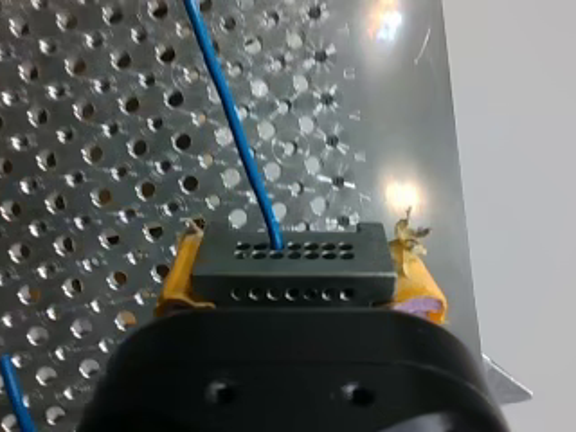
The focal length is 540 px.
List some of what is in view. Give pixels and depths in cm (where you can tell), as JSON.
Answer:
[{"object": "perforated table", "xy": [20, 162], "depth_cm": 24.6}, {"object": "black connector", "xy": [290, 263]}, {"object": "blue cable", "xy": [231, 125]}]

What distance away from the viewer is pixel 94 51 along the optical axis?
0.245 metres

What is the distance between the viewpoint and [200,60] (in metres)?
0.251

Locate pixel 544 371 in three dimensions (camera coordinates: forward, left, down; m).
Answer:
(0.303, -0.144, 0.088)

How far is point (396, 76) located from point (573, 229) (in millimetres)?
132

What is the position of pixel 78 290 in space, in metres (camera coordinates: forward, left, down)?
(0.255, 0.099, 0.035)

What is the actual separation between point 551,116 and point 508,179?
40 mm

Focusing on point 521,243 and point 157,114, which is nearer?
point 157,114

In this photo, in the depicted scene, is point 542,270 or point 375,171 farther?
point 542,270

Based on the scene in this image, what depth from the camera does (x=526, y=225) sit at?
29.0 centimetres

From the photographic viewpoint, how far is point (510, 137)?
0.284 meters

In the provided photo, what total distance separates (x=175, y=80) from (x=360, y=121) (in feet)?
0.294

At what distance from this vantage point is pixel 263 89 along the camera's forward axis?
0.839 feet

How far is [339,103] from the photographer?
0.852ft

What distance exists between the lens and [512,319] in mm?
295

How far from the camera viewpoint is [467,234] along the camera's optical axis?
273 millimetres

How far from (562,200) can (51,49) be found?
0.877 ft
